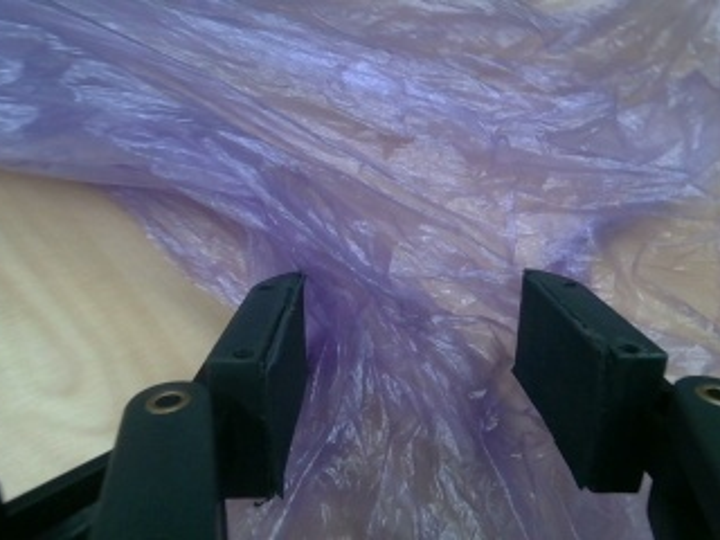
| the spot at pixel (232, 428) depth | 71 mm |
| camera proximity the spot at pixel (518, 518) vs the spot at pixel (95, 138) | the spot at pixel (518, 518) |
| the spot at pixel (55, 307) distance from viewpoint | 120 mm |
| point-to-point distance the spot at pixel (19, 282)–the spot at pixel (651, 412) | 139 mm |
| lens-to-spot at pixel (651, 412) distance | 69 mm |
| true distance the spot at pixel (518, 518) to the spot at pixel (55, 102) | 145 mm |
